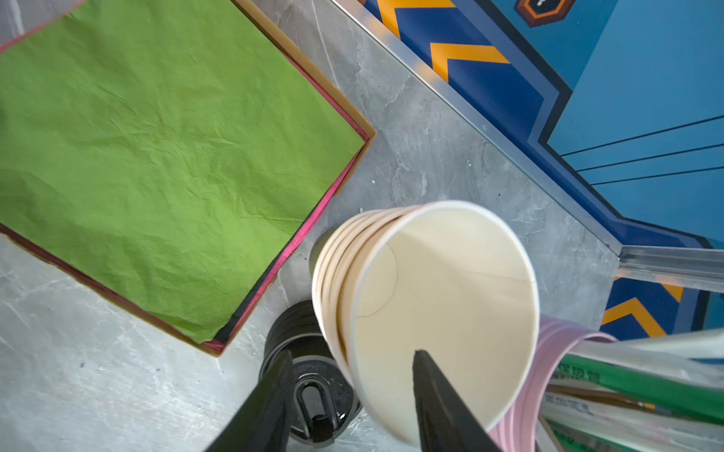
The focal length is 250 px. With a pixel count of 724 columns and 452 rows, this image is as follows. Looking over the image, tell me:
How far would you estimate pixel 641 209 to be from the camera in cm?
36.9

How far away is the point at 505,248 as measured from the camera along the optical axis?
0.12m

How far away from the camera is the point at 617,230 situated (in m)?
0.43

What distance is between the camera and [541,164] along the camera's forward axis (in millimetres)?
388

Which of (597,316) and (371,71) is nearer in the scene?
(371,71)

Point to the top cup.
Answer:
(443,281)

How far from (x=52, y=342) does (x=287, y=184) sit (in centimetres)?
21.4

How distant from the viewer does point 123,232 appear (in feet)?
0.57

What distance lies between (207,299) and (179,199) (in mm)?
71

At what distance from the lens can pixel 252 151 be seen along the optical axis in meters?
0.20

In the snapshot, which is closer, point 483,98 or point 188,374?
point 188,374

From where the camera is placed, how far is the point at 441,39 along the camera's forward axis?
0.30 metres

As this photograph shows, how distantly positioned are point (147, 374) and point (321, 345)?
15.3cm

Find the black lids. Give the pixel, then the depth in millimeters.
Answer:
(309,388), 193 millimeters

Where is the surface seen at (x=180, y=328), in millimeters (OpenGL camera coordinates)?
(-119, -69, -174)

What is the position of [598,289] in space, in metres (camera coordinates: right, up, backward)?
(0.390, -0.102, -0.403)

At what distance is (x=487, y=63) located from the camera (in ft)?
0.96

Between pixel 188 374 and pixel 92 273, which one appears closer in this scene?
pixel 92 273

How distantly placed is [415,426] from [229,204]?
0.17 m
